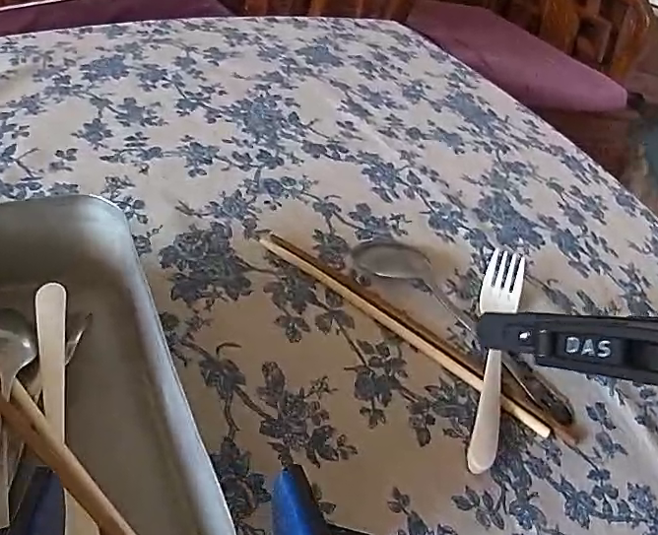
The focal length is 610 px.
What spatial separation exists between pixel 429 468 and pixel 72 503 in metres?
0.155

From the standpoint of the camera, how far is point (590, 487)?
270mm

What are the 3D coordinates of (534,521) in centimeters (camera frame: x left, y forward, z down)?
(-9.9, 24.9, 11.0)

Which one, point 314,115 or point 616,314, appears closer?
point 616,314

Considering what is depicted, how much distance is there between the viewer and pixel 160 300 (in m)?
0.308

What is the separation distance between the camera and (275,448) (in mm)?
250

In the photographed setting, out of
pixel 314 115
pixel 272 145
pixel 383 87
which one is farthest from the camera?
pixel 383 87

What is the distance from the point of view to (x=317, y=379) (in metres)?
0.287

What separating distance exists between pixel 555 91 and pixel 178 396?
3.587 ft

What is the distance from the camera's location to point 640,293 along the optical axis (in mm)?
414

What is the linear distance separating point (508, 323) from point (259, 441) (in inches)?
5.42

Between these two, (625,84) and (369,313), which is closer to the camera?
(369,313)

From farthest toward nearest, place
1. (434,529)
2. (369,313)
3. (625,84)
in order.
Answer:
(625,84) → (369,313) → (434,529)

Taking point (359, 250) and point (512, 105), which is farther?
point (512, 105)

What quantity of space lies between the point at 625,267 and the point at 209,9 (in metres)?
0.919

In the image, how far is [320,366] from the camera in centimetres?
29.5

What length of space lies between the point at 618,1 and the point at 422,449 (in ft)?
4.553

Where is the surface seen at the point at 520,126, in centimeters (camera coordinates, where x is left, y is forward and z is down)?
(-20.5, 60.2, -14.6)

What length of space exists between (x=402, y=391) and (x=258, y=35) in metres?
0.509

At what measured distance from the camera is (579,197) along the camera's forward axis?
507 millimetres

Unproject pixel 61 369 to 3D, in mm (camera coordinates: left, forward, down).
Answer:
(111, 234, 43)

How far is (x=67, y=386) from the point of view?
251 millimetres

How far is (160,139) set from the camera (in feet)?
1.446
